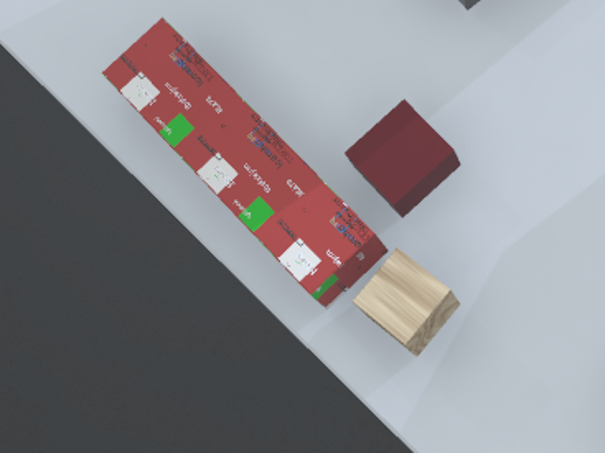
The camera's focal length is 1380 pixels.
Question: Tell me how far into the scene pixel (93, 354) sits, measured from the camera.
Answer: About 1.62 m.

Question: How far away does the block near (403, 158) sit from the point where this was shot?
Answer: The block near (403, 158) sits about 0.74 m away.

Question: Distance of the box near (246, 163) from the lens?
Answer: That's 0.74 m.

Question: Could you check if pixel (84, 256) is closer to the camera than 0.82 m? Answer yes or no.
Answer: No

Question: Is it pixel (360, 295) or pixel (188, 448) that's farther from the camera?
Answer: That's pixel (188, 448).

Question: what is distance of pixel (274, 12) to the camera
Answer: It's roughly 0.81 m from the lens.

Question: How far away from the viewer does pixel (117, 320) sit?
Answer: About 1.63 m from the camera.

